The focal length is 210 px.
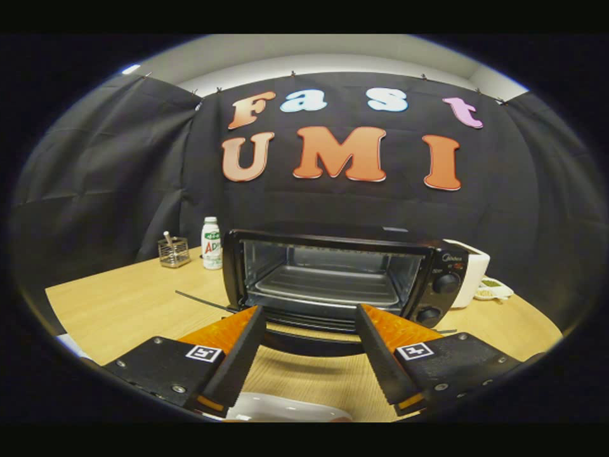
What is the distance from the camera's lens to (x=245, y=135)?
0.878 m

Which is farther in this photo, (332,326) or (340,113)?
(340,113)

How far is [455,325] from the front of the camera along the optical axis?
287mm

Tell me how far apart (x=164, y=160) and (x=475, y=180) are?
4.991ft

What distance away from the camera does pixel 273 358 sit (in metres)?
0.228

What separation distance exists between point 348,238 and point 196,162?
1.054 meters

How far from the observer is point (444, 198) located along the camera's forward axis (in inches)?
26.51

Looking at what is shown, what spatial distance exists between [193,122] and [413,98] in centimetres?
116.5

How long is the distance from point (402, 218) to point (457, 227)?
0.247m

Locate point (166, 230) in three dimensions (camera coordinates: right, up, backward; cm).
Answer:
(-76.6, -0.1, -97.0)

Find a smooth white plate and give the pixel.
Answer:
(286, 409)

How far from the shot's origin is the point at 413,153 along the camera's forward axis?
68.0 centimetres

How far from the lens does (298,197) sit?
2.806ft

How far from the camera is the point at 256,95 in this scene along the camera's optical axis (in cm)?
82.3

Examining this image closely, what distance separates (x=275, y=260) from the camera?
1.430 ft

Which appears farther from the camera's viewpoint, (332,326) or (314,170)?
(314,170)

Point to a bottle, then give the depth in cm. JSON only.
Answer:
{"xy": [210, 243], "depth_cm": 58.6}

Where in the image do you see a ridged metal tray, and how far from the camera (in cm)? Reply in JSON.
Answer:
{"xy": [327, 285], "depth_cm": 35.5}

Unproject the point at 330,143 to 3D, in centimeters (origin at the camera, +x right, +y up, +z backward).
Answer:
(10.3, 39.4, -77.1)

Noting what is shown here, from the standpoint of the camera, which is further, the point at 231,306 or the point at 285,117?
the point at 285,117
